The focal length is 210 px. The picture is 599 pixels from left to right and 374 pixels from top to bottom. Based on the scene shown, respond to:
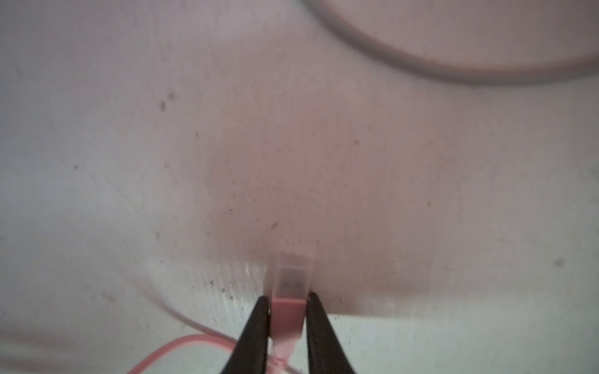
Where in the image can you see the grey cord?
[454, 72]

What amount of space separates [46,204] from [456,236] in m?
0.182

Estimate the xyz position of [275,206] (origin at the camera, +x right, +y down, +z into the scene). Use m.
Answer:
(-0.005, 0.008, 0.086)

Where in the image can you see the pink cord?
(188, 337)

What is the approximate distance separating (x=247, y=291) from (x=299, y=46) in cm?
9.8

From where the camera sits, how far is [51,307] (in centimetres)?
12.2

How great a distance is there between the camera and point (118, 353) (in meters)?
0.124

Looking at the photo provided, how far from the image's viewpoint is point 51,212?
103 millimetres

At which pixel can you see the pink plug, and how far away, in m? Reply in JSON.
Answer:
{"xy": [290, 280], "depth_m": 0.094}

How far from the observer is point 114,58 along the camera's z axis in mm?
79

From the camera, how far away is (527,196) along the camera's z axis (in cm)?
7.1

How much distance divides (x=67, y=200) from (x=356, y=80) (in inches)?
5.36

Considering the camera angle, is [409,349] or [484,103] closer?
[484,103]

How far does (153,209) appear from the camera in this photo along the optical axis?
3.71 inches

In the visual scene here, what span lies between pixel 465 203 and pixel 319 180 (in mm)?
52

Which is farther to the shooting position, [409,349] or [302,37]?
[409,349]

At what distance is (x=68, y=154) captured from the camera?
3.65 inches

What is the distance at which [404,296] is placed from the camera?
0.289ft

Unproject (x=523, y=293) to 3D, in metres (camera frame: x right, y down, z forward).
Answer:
(0.090, 0.038, 0.080)
